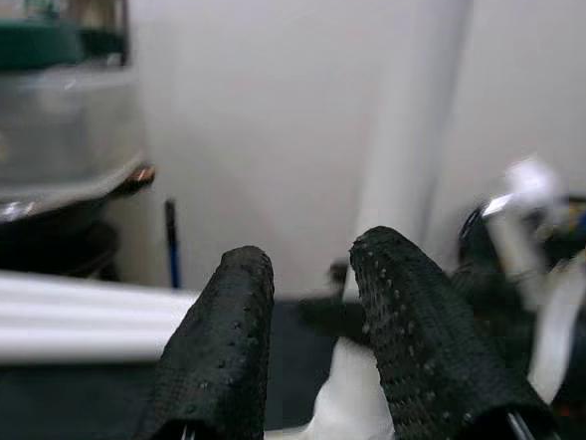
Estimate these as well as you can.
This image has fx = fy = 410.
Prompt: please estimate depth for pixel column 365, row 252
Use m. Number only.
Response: 0.088

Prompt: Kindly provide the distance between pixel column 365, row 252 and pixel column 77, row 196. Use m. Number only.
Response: 0.528

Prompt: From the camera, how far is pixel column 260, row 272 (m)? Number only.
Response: 0.081

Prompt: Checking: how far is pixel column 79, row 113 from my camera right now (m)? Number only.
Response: 0.499

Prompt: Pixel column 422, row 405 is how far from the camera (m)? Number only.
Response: 0.061

